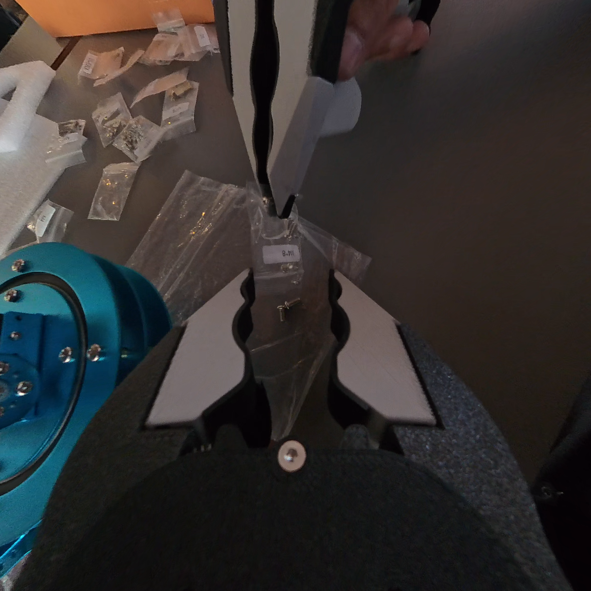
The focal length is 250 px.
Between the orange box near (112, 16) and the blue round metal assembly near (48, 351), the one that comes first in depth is the blue round metal assembly.
